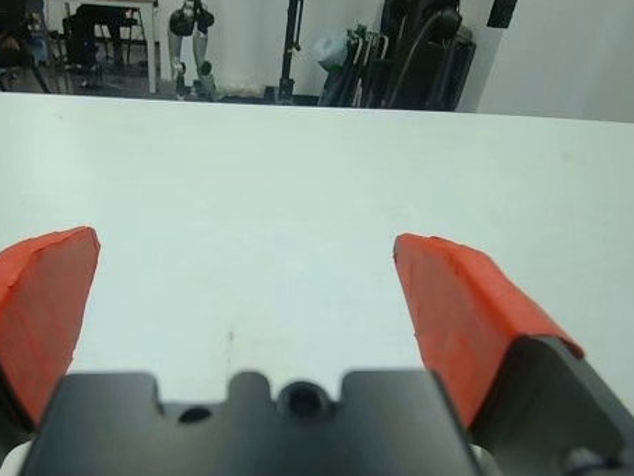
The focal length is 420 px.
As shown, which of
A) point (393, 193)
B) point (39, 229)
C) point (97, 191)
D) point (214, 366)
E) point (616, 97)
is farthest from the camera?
point (616, 97)

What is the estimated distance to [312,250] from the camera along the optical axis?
11.43 inches

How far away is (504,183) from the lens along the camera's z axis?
18.52 inches

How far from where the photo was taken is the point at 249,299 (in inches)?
9.11

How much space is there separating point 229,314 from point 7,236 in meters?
0.158

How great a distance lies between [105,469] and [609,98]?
3.206 m

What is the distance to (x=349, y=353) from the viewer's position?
0.684 feet

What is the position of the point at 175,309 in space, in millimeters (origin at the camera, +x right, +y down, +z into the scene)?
(-75, 38, 213)

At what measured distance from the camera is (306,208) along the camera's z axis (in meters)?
0.347

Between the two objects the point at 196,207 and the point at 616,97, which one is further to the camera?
the point at 616,97

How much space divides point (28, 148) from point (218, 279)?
27.1cm

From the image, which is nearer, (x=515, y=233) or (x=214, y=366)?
(x=214, y=366)

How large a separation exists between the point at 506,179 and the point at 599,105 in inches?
106.50

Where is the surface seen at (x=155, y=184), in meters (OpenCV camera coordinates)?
(-0.134, -0.045, 0.342)

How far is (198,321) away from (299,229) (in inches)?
4.96

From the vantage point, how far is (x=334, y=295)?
25.0 centimetres

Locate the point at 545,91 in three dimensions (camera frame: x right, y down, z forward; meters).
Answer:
(1.302, -0.837, 2.765)

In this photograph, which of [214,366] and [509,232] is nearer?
[214,366]

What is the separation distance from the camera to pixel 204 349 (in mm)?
192

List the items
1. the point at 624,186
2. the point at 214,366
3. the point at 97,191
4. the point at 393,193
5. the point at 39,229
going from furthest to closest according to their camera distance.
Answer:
the point at 624,186, the point at 393,193, the point at 97,191, the point at 39,229, the point at 214,366

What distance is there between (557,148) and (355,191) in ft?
1.217

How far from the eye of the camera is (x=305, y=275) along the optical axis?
10.34 inches

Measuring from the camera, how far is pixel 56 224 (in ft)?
0.871
